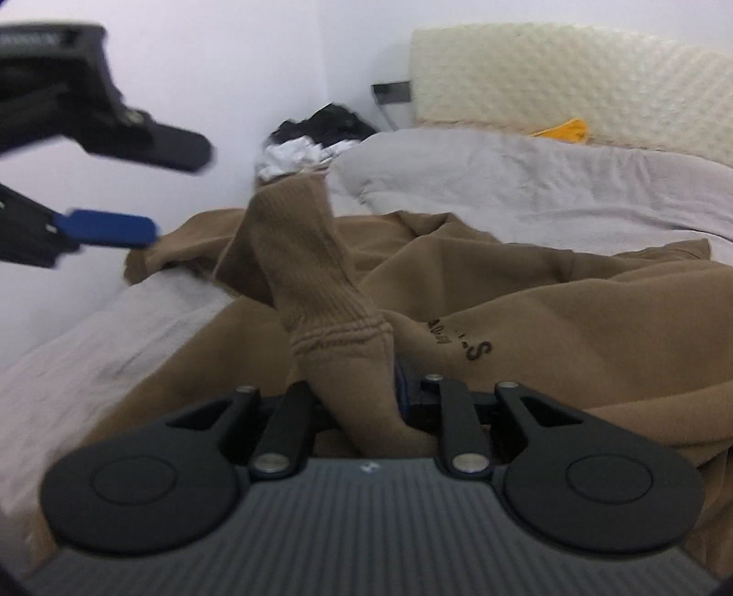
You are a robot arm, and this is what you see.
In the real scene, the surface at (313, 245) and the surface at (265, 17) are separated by 147.9 centimeters, point to point.
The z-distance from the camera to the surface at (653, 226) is 46.9 centimeters.
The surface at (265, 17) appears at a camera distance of 100.5 centimeters.
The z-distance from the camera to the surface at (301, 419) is 7.4 centimeters.
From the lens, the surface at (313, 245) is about 9.8 centimeters away.
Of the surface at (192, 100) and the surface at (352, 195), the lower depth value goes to the surface at (352, 195).
